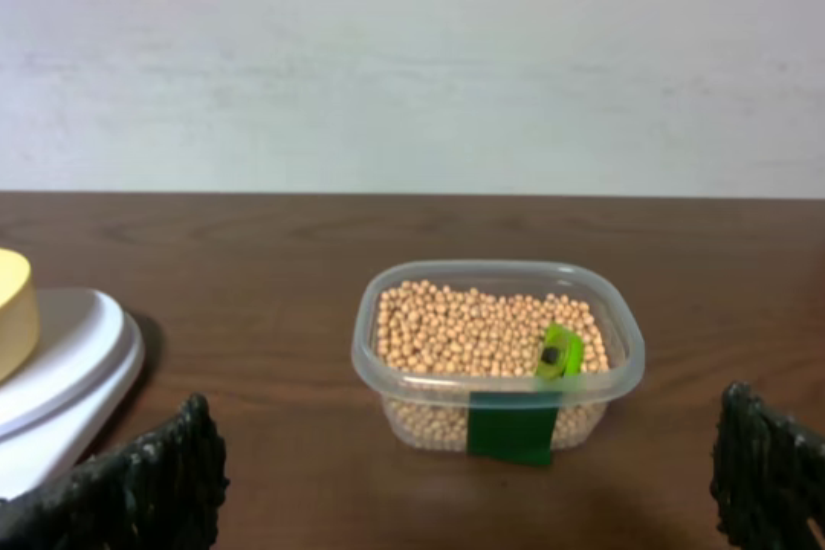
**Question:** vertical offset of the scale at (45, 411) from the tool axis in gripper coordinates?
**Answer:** The gripper's vertical error to the scale at (45, 411), expressed in its own frame, is 109 millimetres down.

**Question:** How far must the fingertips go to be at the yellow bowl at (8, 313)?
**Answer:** Straight-line range from the fingertips to the yellow bowl: 298 millimetres.

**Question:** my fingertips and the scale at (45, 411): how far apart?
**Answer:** The gap from the gripper tips to the scale is around 288 millimetres.

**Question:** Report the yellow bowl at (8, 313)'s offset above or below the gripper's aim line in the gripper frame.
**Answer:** For the arm to point straight at the yellow bowl at (8, 313), its up/down shift in the tool frame is 60 millimetres down.

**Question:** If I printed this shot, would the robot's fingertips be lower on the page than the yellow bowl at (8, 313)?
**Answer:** Yes.

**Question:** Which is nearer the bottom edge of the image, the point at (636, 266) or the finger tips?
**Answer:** The finger tips are closer to the bottom edge than the point at (636, 266).

